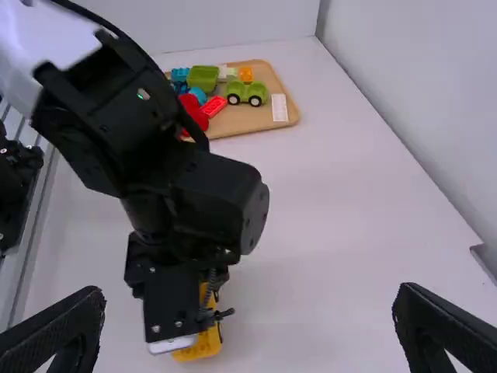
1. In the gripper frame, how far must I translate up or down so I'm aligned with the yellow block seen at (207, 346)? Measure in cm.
Go 23.1 centimetres down.
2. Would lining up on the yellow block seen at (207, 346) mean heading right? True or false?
false
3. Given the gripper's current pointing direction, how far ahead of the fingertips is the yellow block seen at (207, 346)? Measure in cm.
Still 15.7 centimetres.
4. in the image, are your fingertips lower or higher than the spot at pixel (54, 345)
In the image, the fingertips appear higher than the spot at pixel (54, 345).
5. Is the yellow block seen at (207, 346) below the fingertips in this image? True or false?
True.
